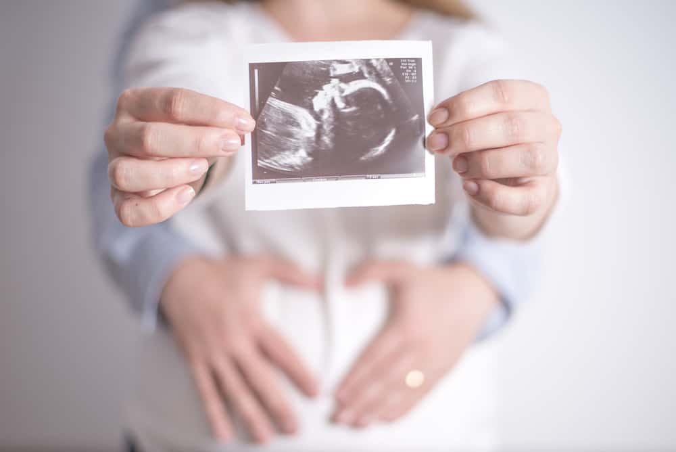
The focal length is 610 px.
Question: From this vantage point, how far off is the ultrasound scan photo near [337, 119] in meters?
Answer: Roughly 0.340 m

